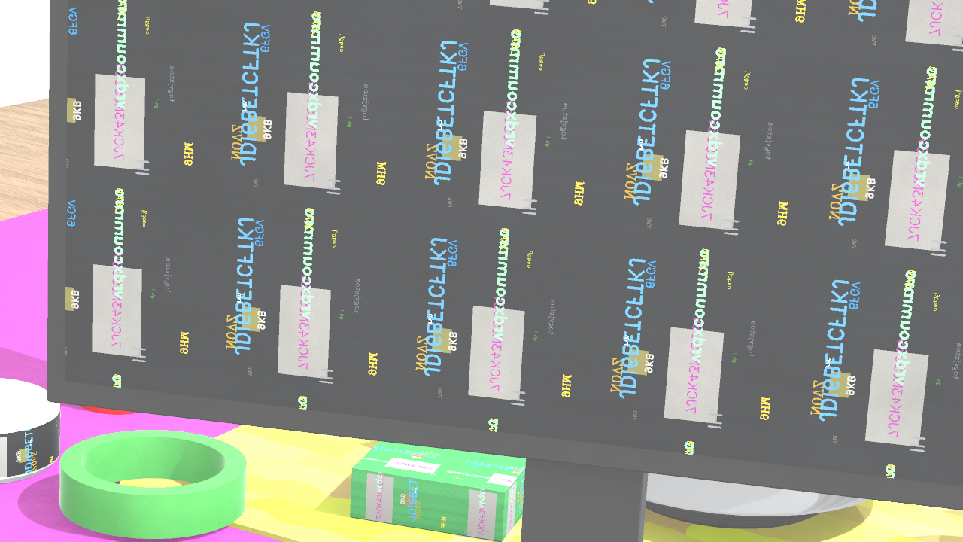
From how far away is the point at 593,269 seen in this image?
3.770 feet

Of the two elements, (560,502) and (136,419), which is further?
(136,419)

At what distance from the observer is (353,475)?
134.3cm

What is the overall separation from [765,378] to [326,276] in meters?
0.207

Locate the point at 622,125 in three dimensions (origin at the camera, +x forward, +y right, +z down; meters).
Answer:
(1.129, 0.063, -0.065)

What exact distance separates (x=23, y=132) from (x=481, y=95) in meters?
3.941

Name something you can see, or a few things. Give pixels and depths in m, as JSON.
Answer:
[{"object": "box", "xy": [438, 490], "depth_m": 1.331}]

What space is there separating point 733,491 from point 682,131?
13.45 inches

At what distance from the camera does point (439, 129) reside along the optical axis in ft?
3.760

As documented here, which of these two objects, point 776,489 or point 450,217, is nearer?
point 450,217

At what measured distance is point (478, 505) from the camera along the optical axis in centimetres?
132.7

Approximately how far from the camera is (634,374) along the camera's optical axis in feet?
3.801

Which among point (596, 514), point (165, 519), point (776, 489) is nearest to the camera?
point (596, 514)

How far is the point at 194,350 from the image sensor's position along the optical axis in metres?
1.198

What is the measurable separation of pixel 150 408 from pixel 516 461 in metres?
0.235

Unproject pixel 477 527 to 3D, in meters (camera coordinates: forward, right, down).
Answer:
(1.330, -0.002, 0.134)

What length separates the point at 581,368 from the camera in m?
1.163

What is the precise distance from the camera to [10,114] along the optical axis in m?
5.108
